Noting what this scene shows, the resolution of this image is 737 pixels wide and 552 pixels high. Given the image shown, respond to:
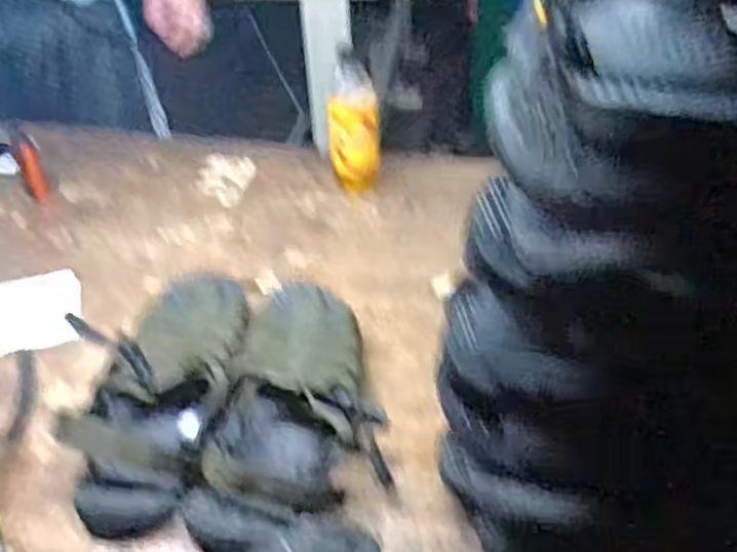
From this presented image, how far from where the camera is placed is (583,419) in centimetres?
56.3

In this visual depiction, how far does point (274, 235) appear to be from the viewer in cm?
91.4

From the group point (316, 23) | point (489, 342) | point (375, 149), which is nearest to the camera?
point (489, 342)

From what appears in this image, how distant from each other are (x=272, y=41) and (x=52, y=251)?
31.55 inches

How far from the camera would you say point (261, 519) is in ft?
1.942

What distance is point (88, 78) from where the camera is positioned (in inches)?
47.49

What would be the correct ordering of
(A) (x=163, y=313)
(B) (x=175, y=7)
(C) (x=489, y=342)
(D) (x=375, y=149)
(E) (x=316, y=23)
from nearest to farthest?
1. (C) (x=489, y=342)
2. (A) (x=163, y=313)
3. (D) (x=375, y=149)
4. (B) (x=175, y=7)
5. (E) (x=316, y=23)

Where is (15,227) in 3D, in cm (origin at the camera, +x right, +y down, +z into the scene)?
(-43.8, -6.1, 95.8)

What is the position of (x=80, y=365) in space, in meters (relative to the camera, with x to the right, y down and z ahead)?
(-0.285, 0.089, 0.763)

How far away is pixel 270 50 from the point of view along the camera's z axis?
1584 millimetres

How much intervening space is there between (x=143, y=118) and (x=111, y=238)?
39.2 centimetres

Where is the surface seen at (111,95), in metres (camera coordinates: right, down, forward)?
(-0.410, -0.287, 1.230)

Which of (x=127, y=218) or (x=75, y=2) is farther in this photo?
(x=75, y=2)

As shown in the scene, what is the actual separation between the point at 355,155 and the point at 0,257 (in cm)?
44.1

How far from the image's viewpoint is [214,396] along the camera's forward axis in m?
0.632

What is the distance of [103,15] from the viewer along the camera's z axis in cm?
115.4

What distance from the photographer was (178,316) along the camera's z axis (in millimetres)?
753

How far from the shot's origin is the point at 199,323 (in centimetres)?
74.0

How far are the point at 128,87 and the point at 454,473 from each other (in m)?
0.896

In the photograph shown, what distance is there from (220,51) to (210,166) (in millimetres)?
607

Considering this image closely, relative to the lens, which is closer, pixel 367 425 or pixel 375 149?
pixel 367 425

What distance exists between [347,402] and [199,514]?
0.145 m
